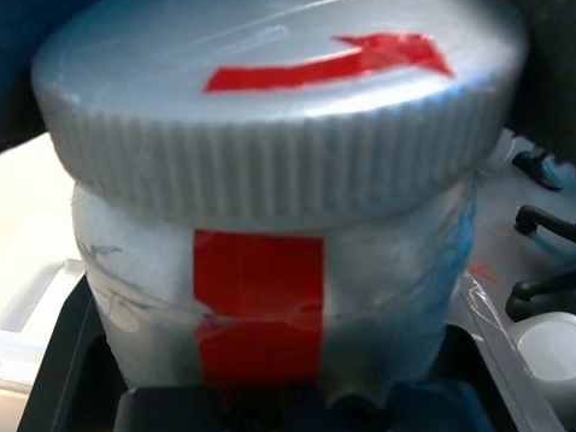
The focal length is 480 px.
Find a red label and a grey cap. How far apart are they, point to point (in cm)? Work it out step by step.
Red label: pixel (259, 282), depth ≈ 5.8 cm
Grey cap: pixel (305, 89), depth ≈ 4.8 cm
Difference in the image plane ≈ 2.2 cm
Depth difference = 5.8 - 4.8 = 1.0 cm
Total distance = sqrt(difference in the image plane^2 + depth difference^2) = sqrt(2.2^2 + 1.0^2) = 2.4 cm
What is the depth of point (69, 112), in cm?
5.3
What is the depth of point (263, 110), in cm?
4.6
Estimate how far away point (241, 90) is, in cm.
4.9
